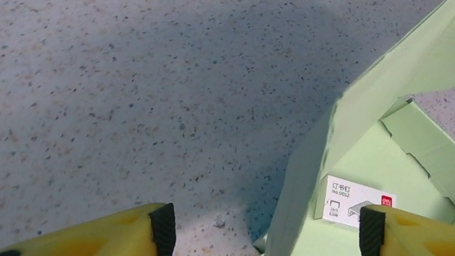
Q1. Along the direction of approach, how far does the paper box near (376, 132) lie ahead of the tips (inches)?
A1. 6.4 inches

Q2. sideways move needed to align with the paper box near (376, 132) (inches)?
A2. right 3.7 inches

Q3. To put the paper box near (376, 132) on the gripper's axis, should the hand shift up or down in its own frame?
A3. down

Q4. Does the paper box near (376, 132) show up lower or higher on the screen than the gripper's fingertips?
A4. higher

